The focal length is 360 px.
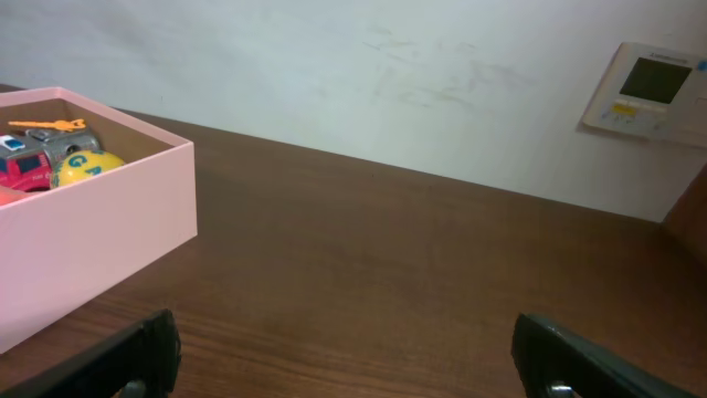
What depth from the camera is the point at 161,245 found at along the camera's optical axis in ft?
1.085

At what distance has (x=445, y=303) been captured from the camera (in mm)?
356

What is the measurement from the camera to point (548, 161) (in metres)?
0.605

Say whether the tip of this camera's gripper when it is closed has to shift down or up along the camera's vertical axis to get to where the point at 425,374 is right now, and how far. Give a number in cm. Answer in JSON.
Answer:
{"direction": "down", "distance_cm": 10.4}

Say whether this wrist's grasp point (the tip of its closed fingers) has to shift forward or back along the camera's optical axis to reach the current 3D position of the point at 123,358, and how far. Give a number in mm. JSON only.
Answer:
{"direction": "back", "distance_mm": 23}

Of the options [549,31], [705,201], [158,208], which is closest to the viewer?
[158,208]

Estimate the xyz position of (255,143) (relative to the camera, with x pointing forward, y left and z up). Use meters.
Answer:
(0.600, 0.158, 0.091)

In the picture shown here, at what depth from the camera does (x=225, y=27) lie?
0.544 meters

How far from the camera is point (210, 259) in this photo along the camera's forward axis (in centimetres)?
34.4

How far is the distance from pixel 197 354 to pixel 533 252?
0.416 meters

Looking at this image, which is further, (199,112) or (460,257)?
(199,112)

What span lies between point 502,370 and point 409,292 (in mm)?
105

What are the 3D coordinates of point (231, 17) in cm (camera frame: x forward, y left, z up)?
(53.7, 17.9, 27.2)

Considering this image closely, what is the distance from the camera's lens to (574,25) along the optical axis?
505 mm

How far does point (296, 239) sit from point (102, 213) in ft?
0.613

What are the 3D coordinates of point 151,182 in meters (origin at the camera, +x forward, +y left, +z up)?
(0.294, 0.164, 0.012)

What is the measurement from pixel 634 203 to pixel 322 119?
1.871 ft

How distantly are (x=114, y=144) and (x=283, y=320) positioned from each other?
255 mm

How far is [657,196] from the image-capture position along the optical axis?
61.8 cm

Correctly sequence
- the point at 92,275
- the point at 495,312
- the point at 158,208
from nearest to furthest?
the point at 92,275 < the point at 158,208 < the point at 495,312

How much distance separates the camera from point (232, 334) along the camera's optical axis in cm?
27.8

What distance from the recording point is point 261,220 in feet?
1.364

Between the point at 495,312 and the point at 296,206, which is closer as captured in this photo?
the point at 495,312

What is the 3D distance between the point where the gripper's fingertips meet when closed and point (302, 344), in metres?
0.209

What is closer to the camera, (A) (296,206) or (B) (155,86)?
(A) (296,206)

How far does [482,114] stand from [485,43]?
0.349 feet

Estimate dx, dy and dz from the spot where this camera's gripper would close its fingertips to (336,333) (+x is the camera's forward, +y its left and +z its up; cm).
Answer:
(20.4, 1.1, -7.8)
